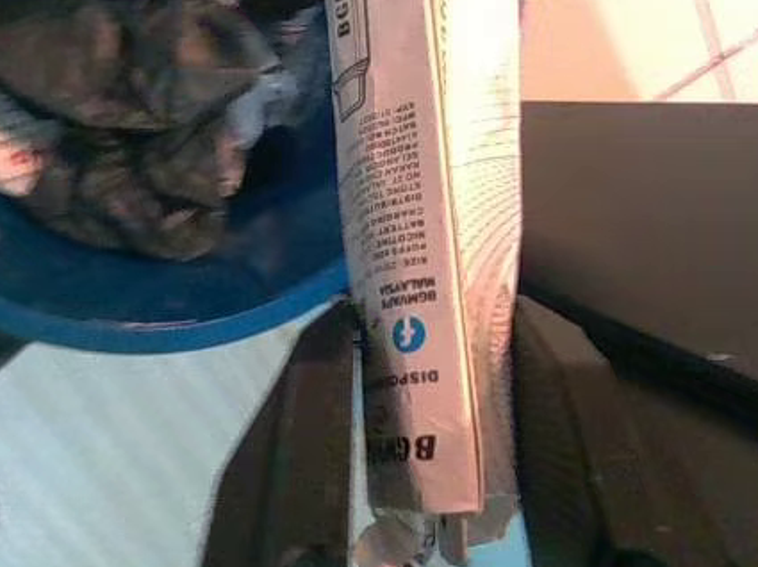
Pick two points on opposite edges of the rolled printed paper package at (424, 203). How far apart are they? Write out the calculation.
True size ≈ 2.4 cm
Opposite edges: (341, 206), (521, 201)
Size in pixels = √((521 - 341)² + (206 - 201)²) = 180 px
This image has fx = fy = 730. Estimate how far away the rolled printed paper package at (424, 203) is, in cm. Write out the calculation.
Distance from the camera = focal length · true size / size in pixels = 730 · 2.4 / 180 = 9.7 cm
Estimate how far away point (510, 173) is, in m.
0.10
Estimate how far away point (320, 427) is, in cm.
7.6
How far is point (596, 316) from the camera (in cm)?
23.3
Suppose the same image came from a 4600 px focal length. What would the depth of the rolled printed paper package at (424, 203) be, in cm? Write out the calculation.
Distance from the camera = focal length · true size / size in pixels = 4600 · 2.4 / 180 = 61.3 cm
